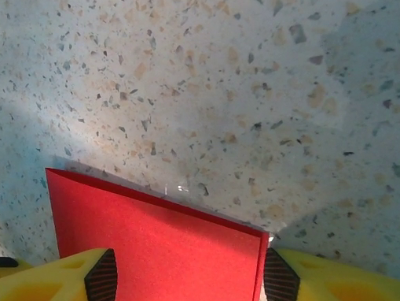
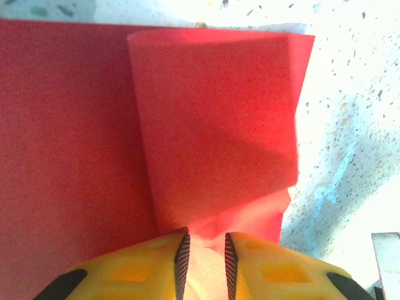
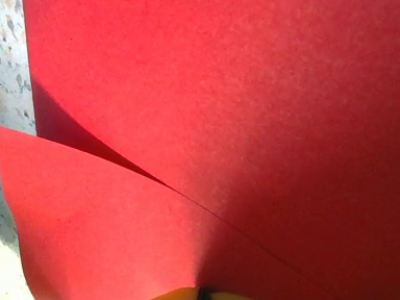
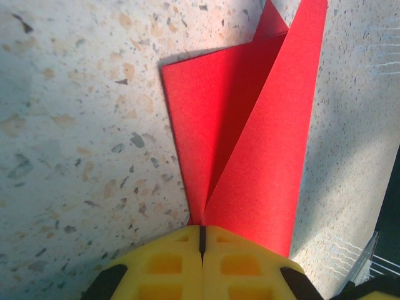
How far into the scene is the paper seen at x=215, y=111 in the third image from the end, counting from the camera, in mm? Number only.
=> 77
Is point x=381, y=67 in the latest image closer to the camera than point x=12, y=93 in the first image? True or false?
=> false
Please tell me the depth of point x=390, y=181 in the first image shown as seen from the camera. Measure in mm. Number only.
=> 74
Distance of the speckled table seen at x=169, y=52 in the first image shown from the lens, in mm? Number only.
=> 92
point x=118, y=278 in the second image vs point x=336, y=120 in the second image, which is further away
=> point x=336, y=120 in the second image
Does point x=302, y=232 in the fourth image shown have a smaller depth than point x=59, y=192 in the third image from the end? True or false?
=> false
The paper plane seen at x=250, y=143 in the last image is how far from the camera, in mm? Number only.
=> 96
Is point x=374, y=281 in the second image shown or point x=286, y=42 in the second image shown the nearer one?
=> point x=286, y=42 in the second image shown
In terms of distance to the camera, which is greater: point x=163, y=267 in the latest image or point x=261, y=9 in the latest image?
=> point x=261, y=9 in the latest image
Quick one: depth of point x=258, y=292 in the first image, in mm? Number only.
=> 98
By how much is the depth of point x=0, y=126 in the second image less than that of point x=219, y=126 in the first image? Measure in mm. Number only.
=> 40
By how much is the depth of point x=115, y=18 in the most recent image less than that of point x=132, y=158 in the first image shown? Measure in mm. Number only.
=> 54
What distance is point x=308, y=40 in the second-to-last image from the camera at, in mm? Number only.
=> 54
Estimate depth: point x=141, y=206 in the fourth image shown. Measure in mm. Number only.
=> 74
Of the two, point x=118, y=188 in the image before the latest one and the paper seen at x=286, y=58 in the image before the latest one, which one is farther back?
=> point x=118, y=188 in the image before the latest one
